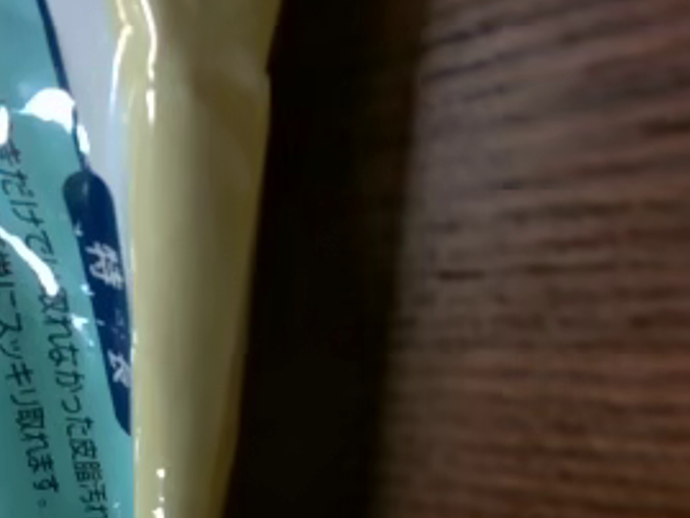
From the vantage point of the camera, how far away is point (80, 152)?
0.214 ft

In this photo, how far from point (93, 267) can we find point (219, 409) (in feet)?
0.053

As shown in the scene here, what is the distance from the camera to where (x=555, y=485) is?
6.5 cm

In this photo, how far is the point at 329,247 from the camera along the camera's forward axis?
6.8 centimetres

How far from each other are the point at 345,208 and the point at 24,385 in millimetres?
34

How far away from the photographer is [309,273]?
0.070 meters

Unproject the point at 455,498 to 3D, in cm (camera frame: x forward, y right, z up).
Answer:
(7.0, 0.9, -2.0)

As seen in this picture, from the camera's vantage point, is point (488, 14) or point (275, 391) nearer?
point (488, 14)

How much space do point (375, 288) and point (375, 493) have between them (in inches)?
0.77

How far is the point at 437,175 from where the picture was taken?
0.061 m

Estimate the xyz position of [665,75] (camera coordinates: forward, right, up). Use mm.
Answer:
(53, 18, 10)

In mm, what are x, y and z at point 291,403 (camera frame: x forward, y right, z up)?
(76, -5, -13)

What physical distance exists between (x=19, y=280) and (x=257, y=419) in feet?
0.086

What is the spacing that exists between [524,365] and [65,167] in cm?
3.9

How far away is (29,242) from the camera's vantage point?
2.71 inches

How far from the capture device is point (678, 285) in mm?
56

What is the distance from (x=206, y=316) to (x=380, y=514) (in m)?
0.025

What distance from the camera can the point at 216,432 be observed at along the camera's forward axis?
6.7 cm

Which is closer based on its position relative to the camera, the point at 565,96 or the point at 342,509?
the point at 565,96

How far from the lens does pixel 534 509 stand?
0.219 ft
